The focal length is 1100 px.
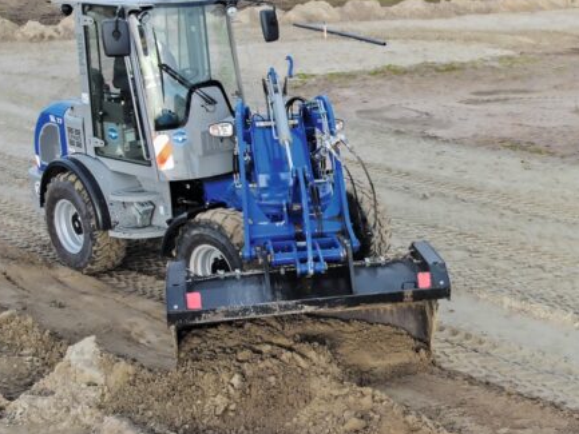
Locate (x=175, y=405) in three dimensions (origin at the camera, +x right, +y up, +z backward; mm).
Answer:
(-741, -1234, -7263)

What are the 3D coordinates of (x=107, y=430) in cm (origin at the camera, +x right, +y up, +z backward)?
(-113, -133, -693)

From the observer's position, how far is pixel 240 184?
8.65m

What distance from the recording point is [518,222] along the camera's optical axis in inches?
444

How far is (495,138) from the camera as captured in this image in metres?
15.4

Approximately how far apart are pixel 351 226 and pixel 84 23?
120 inches

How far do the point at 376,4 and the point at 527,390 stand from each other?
2274 centimetres

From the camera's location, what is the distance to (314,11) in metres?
28.7

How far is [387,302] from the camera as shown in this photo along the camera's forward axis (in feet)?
24.3

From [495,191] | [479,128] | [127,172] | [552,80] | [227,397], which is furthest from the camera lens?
[552,80]

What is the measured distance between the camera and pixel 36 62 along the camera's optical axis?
898 inches

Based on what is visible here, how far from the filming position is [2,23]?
26.9 m

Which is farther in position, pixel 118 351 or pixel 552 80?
pixel 552 80

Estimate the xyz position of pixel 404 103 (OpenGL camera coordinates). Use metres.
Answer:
(1.87, 1.85, -17.90)

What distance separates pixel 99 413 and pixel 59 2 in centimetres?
390

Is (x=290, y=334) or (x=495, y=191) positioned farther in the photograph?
(x=495, y=191)

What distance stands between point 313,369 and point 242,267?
3.37 ft

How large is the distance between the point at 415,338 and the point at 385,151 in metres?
7.06

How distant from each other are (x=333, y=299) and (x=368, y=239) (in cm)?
136

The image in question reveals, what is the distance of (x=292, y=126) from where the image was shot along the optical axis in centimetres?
849

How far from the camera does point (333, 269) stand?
7.58 metres

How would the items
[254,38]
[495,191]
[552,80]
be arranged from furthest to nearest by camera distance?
1. [254,38]
2. [552,80]
3. [495,191]
